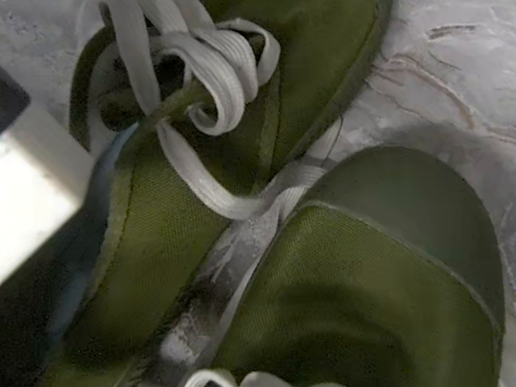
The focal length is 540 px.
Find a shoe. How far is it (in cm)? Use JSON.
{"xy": [255, 48], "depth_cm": 20.1}
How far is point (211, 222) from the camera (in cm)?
20.8
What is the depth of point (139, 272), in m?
0.195
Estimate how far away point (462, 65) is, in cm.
26.3
